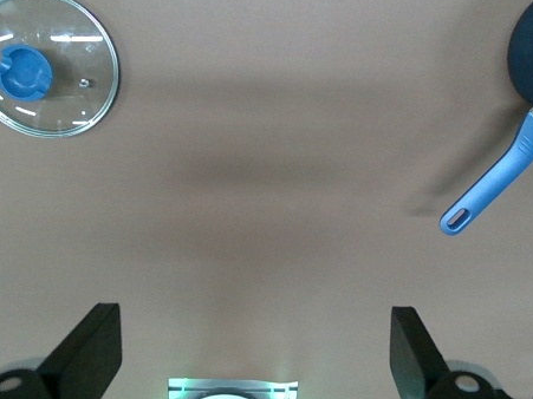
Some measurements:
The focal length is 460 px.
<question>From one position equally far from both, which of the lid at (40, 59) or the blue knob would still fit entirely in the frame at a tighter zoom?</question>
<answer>the blue knob</answer>
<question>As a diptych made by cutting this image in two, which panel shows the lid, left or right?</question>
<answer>left</answer>
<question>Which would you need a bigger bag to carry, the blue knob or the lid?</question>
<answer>the lid</answer>
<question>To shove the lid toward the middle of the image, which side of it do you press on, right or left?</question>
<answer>left</answer>
